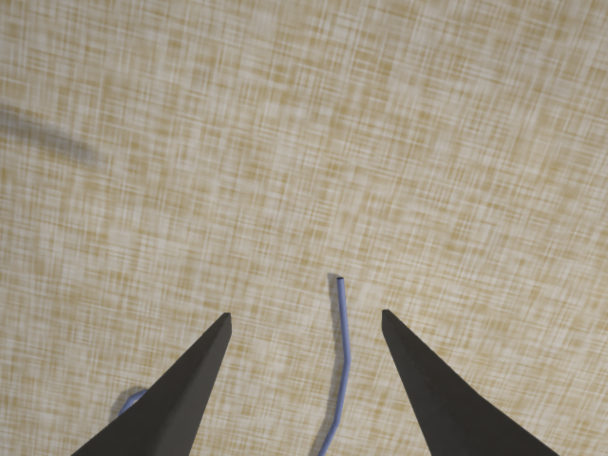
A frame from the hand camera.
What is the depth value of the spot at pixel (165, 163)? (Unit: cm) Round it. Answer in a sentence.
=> The depth of the spot at pixel (165, 163) is 21 centimetres.
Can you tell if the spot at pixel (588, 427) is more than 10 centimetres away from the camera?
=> Yes
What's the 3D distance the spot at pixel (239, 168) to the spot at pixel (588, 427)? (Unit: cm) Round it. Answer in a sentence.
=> The 3D distance between the spot at pixel (239, 168) and the spot at pixel (588, 427) comes to 30 centimetres.
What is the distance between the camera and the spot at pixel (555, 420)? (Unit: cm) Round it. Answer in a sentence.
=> The camera sees the spot at pixel (555, 420) at a depth of 25 centimetres.
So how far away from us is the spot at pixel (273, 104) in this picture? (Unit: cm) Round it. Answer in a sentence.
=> The camera sees the spot at pixel (273, 104) at a depth of 20 centimetres.
